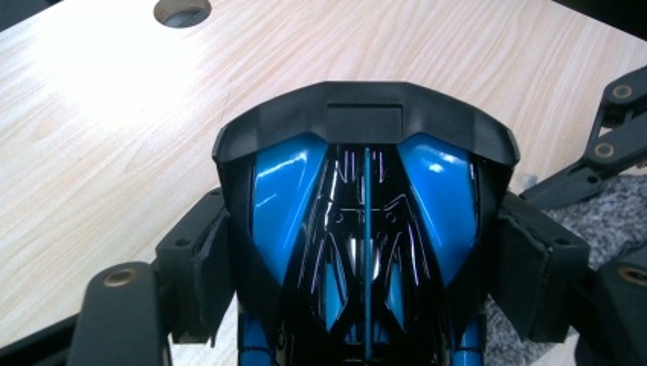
(1) Depth estimate for point column 249, row 95, please. Answer in a sentence.
Solution: Point column 249, row 95 sits about 254 mm away.
(2) For my depth test, please say which of point column 16, row 104 and point column 418, row 170 is the farther object. Answer in a sentence.
Solution: The more distant is point column 16, row 104.
(3) What distance is point column 138, row 69 from the camera at? Answer in a sentence.
Solution: The depth is 259 mm.
(4) Compute the depth of point column 75, row 107 in camera coordinates. Answer in a sentence.
Solution: I'd estimate 238 mm.
(5) What is the distance between the camera and point column 258, row 46? Answer in a sentence.
Solution: It's 278 mm away.
(6) Tell me the distance from the camera to point column 589, row 98. Tell me briefly.
Solution: About 278 mm from the camera.
(7) Length of the straight line joining point column 249, row 95 and point column 16, row 104? Tell me briefly.
Solution: Around 165 mm, point to point.
(8) Point column 138, row 69 and point column 418, row 170: distance? Answer in a sentence.
Solution: It's about 264 mm.
